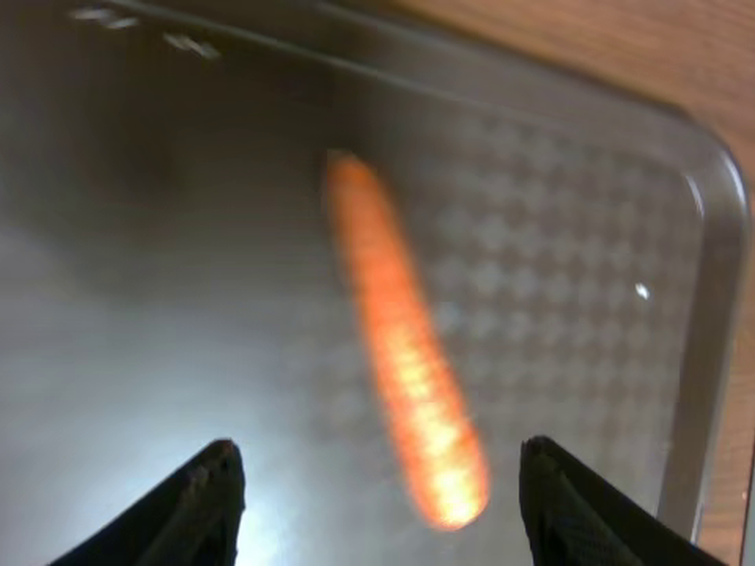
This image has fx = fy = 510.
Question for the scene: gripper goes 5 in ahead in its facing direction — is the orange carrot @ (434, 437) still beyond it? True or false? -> false
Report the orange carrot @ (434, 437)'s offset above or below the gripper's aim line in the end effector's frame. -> 49 mm down
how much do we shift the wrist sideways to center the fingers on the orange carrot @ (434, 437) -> 19 mm right
